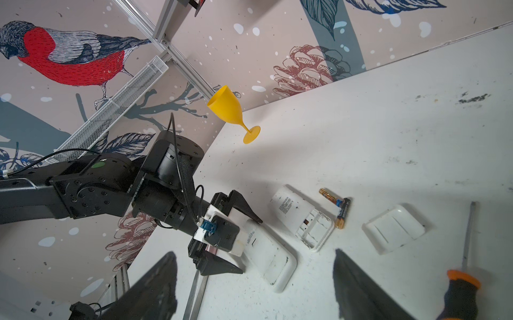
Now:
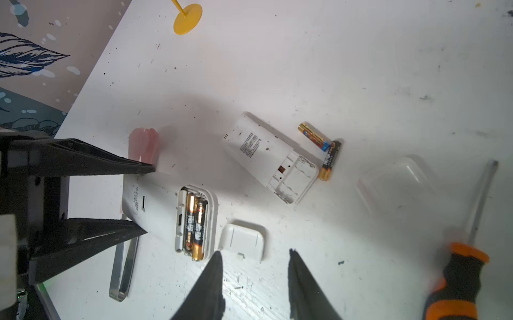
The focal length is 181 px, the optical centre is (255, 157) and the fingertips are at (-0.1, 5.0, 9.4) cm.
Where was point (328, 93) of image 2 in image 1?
[340, 167]
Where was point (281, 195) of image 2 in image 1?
[306, 242]
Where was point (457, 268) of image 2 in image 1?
[455, 293]
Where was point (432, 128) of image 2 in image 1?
[418, 182]
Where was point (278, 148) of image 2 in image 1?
[304, 207]
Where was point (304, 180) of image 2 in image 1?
[323, 230]
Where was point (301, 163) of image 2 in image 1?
[321, 218]
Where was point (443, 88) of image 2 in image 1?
[422, 154]
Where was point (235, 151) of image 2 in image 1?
[276, 210]
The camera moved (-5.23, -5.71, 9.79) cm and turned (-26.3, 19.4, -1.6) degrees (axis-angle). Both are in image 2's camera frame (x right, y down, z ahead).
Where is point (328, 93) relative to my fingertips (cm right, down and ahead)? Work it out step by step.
Same point in image 1: (340, 167)
Lens distortion: small
With the camera's turn undone = (340, 167) rotated by (26.3, -19.4, 1.6) degrees = (277, 84)
Disparity in x = 277 - 328 = -51 px
Pixels from centre = 277 - 255 = 22 px
Depth = (focal length × move right - pixels from centre × move ahead) / disparity = (181 × (-5.23) - 22 × 9.79) / (-51) = (-946.63 - 215.38) / (-51) = -1162.01 / (-51) = 22.8 cm
Right of the camera ≈ 9.2 cm
Down from the camera ≈ -7.6 cm
Offset = (right, down, depth) - fingertips = (9.2, -7.6, 22.8) - (-0.1, 5.0, 9.4) = (9.3, -12.6, 13.4) cm
Between the fingers? no
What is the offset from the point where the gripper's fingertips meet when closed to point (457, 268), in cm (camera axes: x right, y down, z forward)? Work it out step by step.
Same point in image 1: (455, 293)
Lens distortion: small
With the camera's turn undone = (455, 293) rotated by (26.3, -19.4, 1.6) degrees = (332, 178)
Disparity in x = 332 - 457 = -125 px
Pixels from centre = 332 - 255 = 77 px
Depth = (focal length × move right - pixels from centre × move ahead) / disparity = (181 × (-5.23) - 77 × 9.79) / (-125) = (-946.63 - 753.83) / (-125) = -1700.46 / (-125) = 13.6 cm
Right of the camera ≈ 15.3 cm
Down from the camera ≈ 7.9 cm
Offset = (right, down, depth) - fingertips = (15.3, 7.9, 13.6) - (-0.1, 5.0, 9.4) = (15.4, 2.9, 4.2) cm
Between the fingers? no
